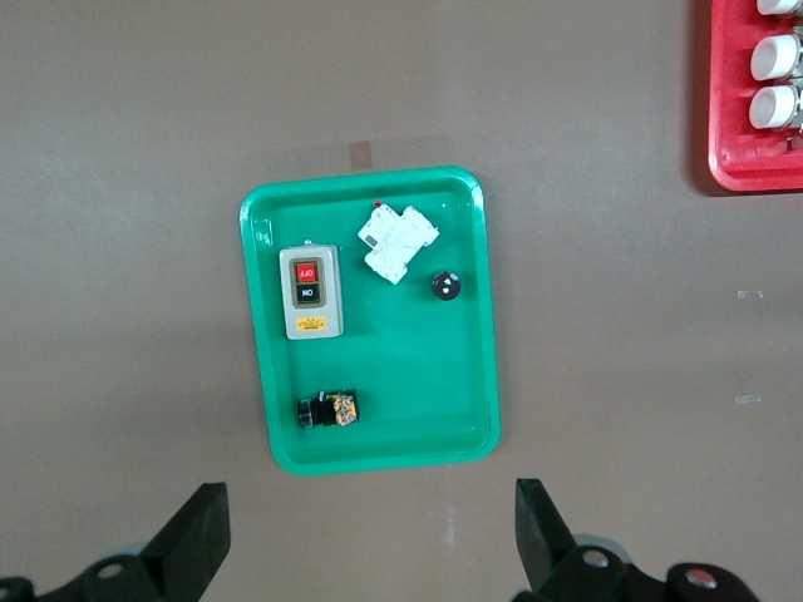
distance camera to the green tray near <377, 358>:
56.9 centimetres
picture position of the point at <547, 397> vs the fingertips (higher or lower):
higher
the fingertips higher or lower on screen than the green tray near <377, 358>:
lower
